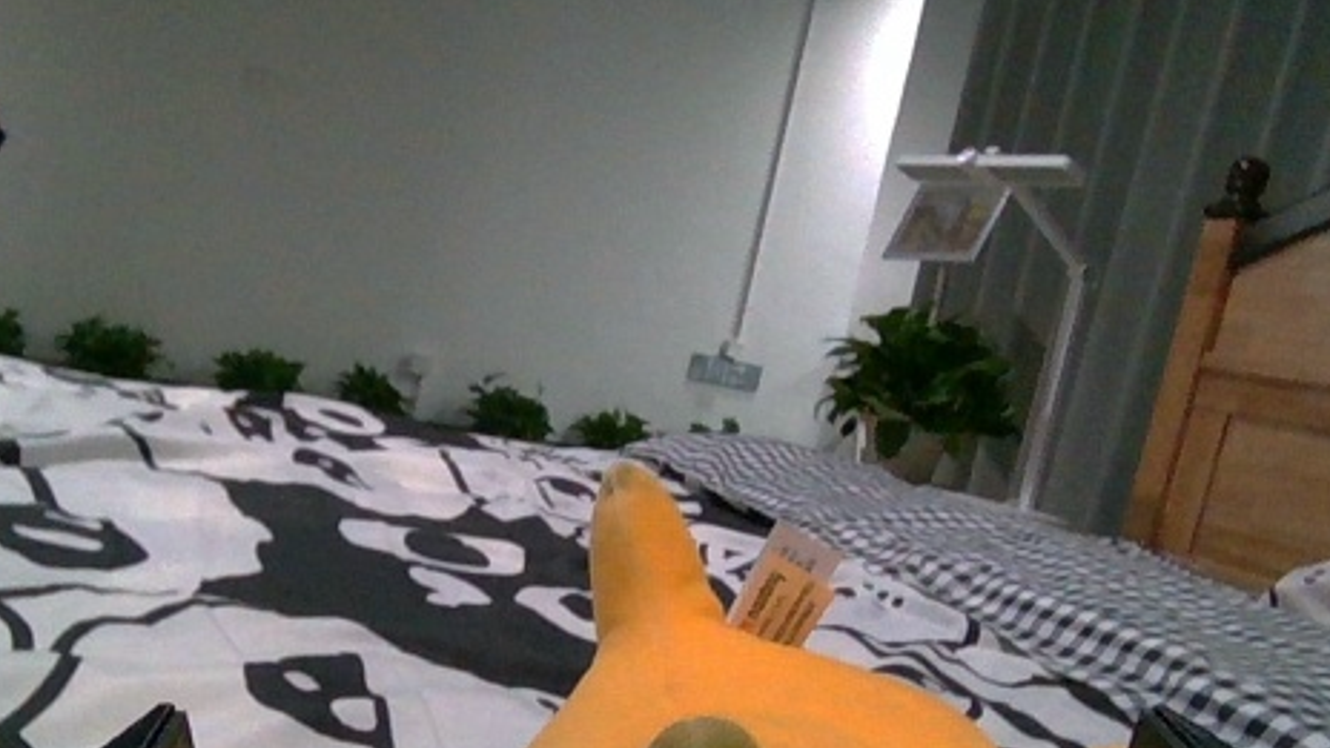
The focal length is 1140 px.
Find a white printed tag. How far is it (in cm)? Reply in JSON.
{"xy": [783, 597], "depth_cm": 30.6}
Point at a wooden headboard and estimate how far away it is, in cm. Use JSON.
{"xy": [1319, 368], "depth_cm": 161.8}
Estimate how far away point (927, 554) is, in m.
0.993
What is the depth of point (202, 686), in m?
0.434
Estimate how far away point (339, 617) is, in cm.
56.9
